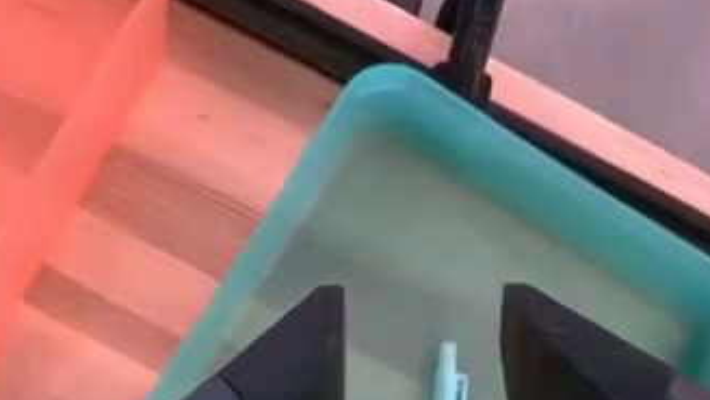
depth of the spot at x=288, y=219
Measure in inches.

10.7 in or so.

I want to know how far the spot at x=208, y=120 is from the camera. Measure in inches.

About 11.8 in from the camera.

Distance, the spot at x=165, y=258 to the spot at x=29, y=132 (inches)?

I'd say 3.1 in.

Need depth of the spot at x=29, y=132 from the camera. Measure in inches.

The spot at x=29, y=132 sits about 11.5 in away.

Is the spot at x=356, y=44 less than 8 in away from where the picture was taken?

No.

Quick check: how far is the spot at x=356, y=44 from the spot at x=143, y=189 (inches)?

Estimated: 4.2 in.

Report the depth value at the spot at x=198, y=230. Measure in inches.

Approximately 11.6 in.

